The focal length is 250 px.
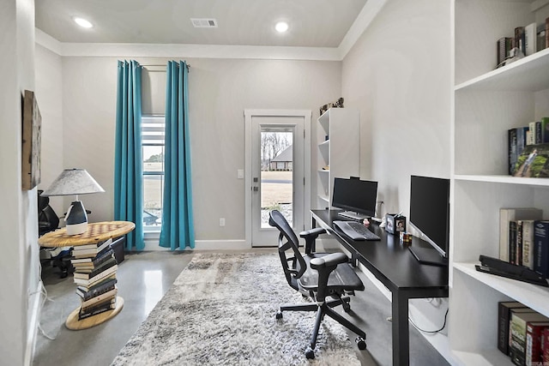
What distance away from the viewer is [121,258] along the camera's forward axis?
324cm

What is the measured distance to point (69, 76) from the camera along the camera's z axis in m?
3.56

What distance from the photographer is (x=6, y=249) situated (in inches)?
55.6

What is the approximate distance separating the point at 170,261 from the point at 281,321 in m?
1.97

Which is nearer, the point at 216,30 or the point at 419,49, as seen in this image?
the point at 419,49

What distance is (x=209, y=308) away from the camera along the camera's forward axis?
2146 millimetres

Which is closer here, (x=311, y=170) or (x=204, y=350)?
(x=204, y=350)

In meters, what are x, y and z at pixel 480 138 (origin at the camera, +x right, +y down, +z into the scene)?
(0.95, -0.21, 1.14)

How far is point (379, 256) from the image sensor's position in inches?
60.2

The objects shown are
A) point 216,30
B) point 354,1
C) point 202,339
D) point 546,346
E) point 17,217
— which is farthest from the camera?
point 216,30

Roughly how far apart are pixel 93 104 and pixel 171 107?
3.82ft

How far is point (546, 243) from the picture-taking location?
955 millimetres

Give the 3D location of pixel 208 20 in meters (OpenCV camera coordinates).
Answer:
(-0.79, -1.96, 2.98)

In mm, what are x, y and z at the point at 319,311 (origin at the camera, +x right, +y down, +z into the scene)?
(317, 905, 1738)

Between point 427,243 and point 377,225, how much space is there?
548mm

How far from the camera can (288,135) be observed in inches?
148

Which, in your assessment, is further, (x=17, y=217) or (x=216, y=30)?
(x=216, y=30)

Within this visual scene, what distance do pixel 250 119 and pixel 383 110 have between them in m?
1.90

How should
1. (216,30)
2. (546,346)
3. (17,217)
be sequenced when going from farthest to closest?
(216,30) → (17,217) → (546,346)

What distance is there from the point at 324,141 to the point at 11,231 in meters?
3.36

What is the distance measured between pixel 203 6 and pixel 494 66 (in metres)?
2.79

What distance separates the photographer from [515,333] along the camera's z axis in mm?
1081

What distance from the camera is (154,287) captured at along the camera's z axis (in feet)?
8.44
